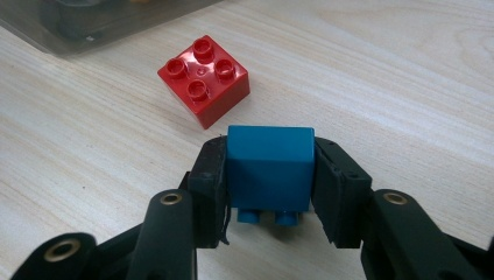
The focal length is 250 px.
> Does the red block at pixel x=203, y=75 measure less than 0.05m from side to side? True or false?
True.
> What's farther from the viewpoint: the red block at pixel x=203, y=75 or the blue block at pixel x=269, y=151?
The red block.
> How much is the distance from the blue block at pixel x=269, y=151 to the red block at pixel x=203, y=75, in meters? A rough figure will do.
0.05m.
